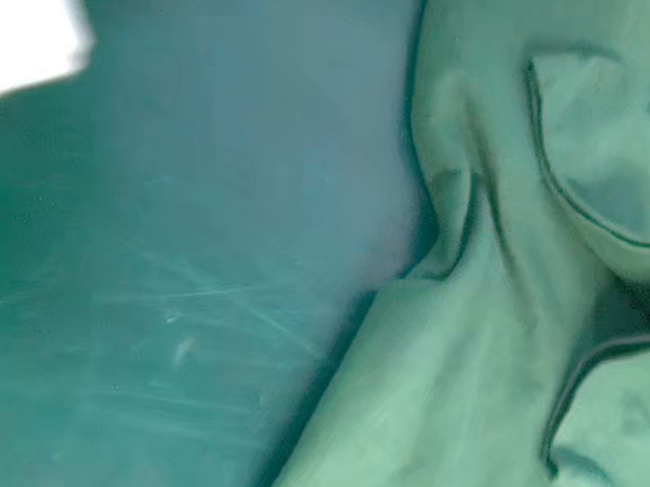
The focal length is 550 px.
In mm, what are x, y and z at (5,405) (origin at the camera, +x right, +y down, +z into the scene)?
(-85, 42, 153)

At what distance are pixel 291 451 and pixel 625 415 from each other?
130mm

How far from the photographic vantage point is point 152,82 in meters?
0.171

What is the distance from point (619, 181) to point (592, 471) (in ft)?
0.338

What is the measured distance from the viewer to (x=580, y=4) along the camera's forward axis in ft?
0.688

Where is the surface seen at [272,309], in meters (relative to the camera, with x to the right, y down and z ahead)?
(-0.015, 0.020, 0.172)

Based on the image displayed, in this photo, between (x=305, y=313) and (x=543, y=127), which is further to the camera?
(x=543, y=127)

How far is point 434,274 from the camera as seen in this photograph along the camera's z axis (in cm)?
18.6

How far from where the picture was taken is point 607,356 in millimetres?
194

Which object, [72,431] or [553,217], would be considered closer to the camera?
[72,431]

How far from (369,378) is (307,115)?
0.263ft

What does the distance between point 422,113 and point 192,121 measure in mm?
74

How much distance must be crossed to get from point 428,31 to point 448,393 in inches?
4.50

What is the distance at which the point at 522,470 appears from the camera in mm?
186

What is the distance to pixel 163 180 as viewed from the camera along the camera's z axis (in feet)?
0.554

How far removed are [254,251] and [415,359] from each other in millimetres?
62

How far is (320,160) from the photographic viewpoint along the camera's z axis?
7.11 inches

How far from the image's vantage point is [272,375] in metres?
0.170

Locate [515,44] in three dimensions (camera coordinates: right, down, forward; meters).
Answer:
(0.069, -0.065, 0.201)

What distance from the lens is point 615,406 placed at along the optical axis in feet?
0.647

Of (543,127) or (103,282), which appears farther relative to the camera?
(543,127)
